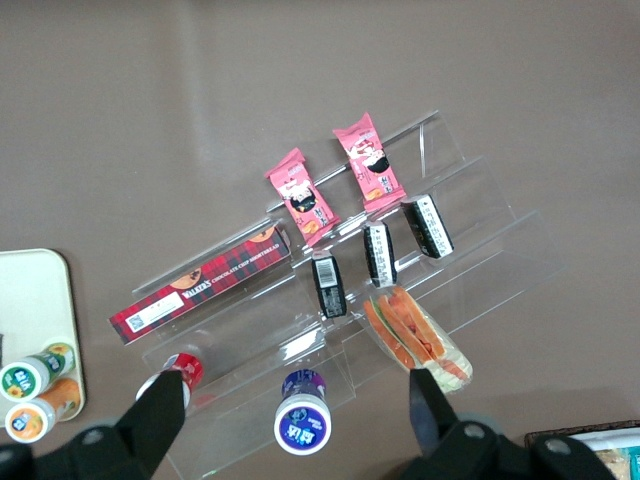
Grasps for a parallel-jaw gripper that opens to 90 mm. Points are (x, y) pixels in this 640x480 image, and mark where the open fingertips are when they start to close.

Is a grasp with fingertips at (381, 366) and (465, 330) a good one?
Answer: Yes

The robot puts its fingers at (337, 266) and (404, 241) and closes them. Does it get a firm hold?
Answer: No

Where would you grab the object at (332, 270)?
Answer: [[388, 379], [454, 317]]

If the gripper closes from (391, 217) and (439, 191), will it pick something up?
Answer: Yes

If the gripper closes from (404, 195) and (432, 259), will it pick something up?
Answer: Yes

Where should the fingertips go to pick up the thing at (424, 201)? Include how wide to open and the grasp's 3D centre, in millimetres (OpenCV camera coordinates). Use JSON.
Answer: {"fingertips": [[406, 233], [442, 216]], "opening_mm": 50, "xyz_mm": [123, -19, 475]}

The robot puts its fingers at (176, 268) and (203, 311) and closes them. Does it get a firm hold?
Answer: Yes

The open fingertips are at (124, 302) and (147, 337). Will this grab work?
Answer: No

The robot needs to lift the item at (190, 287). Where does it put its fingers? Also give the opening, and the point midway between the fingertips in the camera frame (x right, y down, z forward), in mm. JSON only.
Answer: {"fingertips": [[194, 260], [218, 302]], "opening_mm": 63, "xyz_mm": [-155, 54, 505]}

